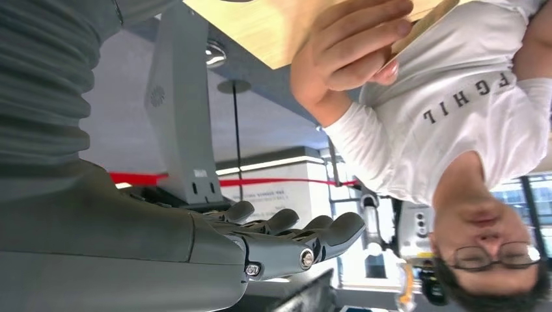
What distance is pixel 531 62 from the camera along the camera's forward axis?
2.068 ft

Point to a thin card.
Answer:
(426, 23)

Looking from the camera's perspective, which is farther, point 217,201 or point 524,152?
point 217,201

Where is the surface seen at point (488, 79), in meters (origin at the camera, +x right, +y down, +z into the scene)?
(0.468, -0.176, 0.610)

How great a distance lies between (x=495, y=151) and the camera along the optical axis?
615 mm

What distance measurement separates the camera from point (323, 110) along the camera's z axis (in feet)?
1.885

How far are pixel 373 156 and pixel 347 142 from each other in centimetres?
7.2

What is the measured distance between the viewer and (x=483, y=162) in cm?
61.0

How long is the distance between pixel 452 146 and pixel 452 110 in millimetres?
79

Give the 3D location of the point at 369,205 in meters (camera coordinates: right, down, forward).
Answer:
(0.593, 0.289, 1.771)

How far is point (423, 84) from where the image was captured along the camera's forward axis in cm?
60.8

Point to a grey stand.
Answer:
(179, 104)

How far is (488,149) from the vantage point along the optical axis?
61.1 cm

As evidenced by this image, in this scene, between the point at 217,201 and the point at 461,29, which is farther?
the point at 217,201

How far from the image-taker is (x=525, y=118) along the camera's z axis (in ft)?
1.998

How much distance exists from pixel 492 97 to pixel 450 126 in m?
0.107

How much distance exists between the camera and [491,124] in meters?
0.609

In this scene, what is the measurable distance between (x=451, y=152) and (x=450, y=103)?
11.0 cm
